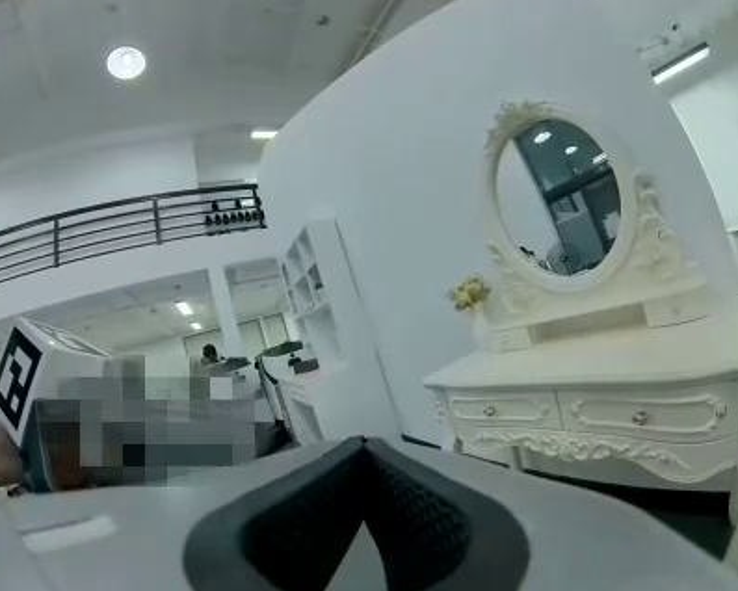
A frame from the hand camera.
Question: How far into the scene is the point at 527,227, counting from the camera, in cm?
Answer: Roughly 94.9cm.

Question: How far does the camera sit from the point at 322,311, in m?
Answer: It's about 2.282m away.

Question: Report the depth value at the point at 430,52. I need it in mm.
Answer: 1049mm, roughly.

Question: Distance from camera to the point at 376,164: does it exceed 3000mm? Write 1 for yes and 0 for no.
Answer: 0

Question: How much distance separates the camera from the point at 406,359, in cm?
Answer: About 173.8cm.

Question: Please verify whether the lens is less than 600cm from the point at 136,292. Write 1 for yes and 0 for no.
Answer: 1

